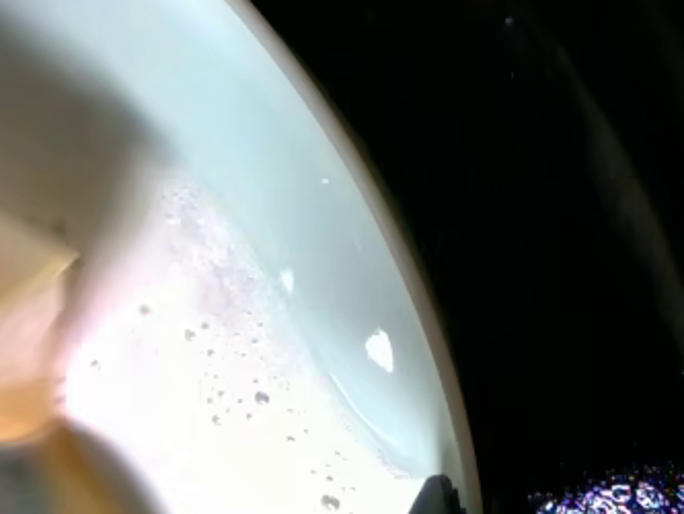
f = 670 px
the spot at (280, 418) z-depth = 11 cm
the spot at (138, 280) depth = 12 cm
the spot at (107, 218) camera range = 12 cm
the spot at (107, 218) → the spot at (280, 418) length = 4 cm
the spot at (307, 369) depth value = 11 cm
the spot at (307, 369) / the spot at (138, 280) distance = 3 cm
